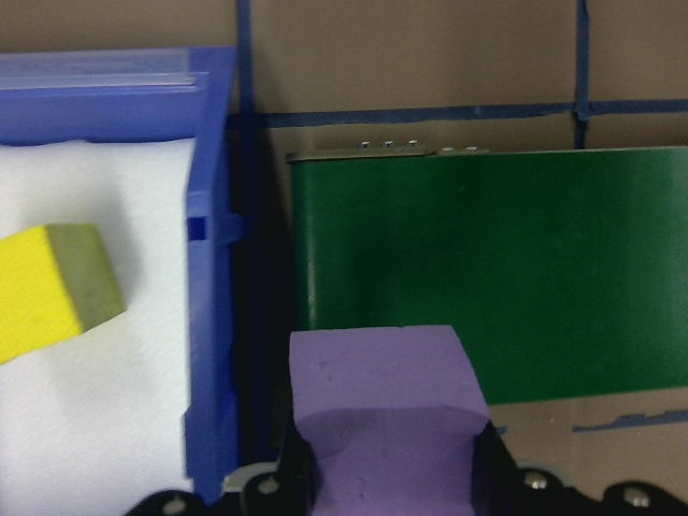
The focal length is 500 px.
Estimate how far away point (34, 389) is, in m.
0.296
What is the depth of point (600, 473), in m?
0.351
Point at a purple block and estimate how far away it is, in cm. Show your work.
Pixel: (390, 407)
Edge pixels: (297, 426), (488, 419)
Size in the image = √((488 - 297)² + (426 - 419)²) = 191 px
Physical size ≈ 5.5 cm
Depth = focal length · physical size / size in the image = 500 · 5.5 / 191 = 14.4 cm
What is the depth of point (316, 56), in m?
0.329
